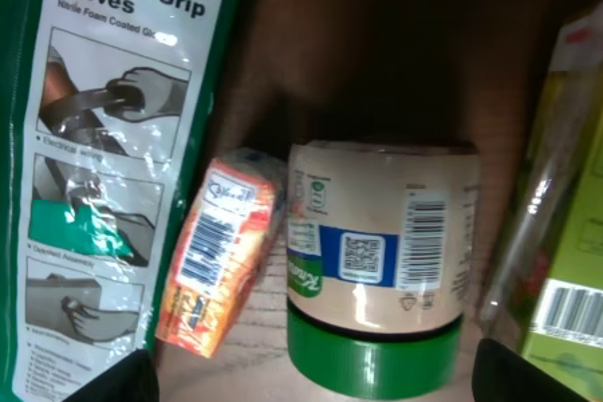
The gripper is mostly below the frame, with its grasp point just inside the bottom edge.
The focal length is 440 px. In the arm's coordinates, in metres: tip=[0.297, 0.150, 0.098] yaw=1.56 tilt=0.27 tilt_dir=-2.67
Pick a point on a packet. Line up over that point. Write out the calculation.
Packet: pixel (231, 228)
Going straight down, the gripper lands at: (325, 305)
Gap right in the picture ≈ -0.034 m
Gap up in the picture ≈ 0.022 m
Picture right, in the arm's axes = (cos(yaw), sin(yaw)) = (cos(1.56), sin(1.56)) = (0.011, 1.000)
Picture up, in the arm's axes = (-sin(yaw), cos(yaw)) = (-1.000, 0.011)
Move = gap right × picture right + gap up × picture up = -0.034 × (0.011, 1.000) + 0.022 × (-1.000, 0.011) = (-0.022, -0.034) m
Goal = tip + move = (0.297, 0.150) + (-0.022, -0.034) = (0.275, 0.116) m
Distance to move = √((-0.022)² + (-0.034)²) = 0.040 m
Lined up to begin with (within 0.02 m)? 0.040 ≥ 0.02, so no
